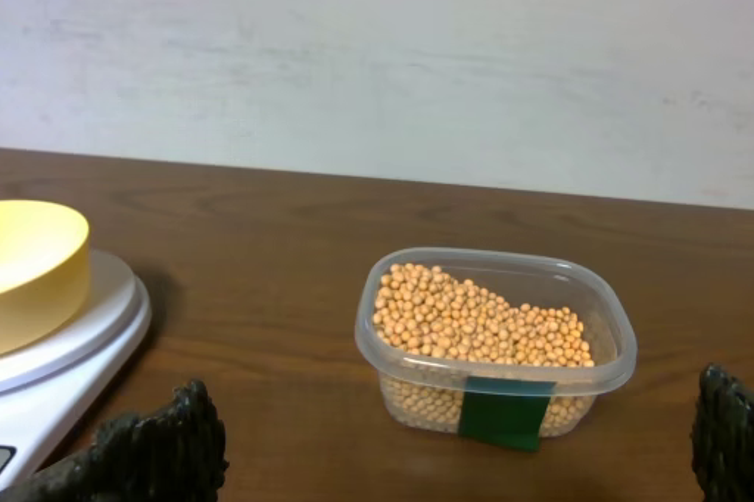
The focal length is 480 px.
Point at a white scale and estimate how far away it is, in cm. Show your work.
Position in the image: (43, 380)
Opposite edges: (16, 350), (86, 408)
Apparent size = sqrt((86 - 16)^2 + (408 - 350)^2) = 91 px
Actual size: about 5.0 cm
Distance from the camera = focal length * actual size / apparent size = 480 * 5.0 / 91 = 26.4 cm
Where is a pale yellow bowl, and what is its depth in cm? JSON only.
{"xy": [33, 231], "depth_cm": 30.8}
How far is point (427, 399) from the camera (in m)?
0.265
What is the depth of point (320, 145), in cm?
58.9
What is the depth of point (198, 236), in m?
0.457
